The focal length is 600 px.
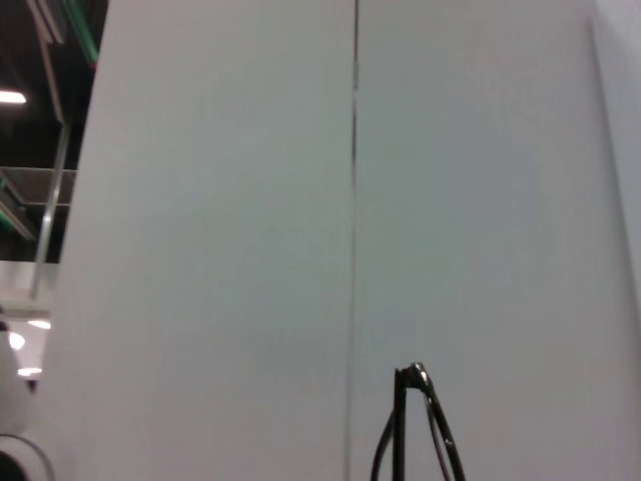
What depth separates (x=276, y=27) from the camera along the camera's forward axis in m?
0.93

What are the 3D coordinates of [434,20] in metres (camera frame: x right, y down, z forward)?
(0.163, -0.339, 0.933)

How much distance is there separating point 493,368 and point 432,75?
0.43 metres

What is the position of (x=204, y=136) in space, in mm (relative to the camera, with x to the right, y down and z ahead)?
(-178, -154, 881)

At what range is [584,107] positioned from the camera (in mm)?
886

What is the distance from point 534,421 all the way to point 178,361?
454 mm

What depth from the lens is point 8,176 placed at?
383.4 centimetres

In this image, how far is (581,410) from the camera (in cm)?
76.1

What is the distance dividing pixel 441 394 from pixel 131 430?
1.275 feet

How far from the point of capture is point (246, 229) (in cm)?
84.0

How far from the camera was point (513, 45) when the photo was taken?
91.9cm

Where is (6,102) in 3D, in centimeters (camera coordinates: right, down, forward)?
(-190.9, -83.2, 364.0)

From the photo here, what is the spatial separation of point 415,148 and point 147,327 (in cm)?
44.3

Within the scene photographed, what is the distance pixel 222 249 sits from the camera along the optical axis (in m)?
0.83

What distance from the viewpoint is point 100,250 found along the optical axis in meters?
0.83

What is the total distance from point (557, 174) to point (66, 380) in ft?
2.34

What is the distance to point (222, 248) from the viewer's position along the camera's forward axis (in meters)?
0.83

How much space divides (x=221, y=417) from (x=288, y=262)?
21.7cm
